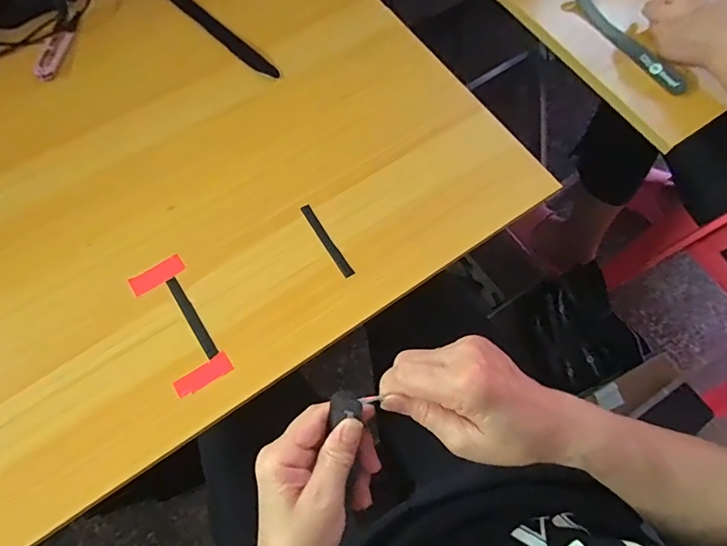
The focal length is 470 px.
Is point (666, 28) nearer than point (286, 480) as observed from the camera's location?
No

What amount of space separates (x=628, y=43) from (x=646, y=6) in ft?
0.149

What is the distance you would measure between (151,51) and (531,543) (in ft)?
1.940

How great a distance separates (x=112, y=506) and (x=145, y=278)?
631mm

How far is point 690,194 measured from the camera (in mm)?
742

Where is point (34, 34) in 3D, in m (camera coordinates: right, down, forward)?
(-0.365, -0.263, 0.532)

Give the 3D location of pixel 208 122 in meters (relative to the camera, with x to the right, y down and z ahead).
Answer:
(-0.169, -0.163, 0.519)

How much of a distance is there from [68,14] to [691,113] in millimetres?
765

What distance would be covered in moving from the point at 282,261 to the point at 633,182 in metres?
0.695

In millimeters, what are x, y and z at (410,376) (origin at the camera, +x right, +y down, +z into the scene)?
(28, 64, 293)

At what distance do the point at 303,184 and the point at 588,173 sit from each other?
1.995 feet

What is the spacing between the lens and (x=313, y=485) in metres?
0.291

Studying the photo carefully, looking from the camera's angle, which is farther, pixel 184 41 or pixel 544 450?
pixel 184 41

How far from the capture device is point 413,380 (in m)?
0.291

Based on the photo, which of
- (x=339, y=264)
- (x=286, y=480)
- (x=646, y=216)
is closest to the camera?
(x=286, y=480)

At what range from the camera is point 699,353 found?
1.013m

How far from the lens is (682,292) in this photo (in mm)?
1097

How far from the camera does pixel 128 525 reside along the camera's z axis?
0.828 metres

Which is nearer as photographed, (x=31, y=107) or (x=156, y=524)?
(x=31, y=107)

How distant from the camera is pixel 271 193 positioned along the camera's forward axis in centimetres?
53.2

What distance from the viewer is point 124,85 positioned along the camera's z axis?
1.673 feet

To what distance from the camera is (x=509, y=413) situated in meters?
0.279

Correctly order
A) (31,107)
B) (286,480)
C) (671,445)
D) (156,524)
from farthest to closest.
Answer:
(156,524), (31,107), (671,445), (286,480)
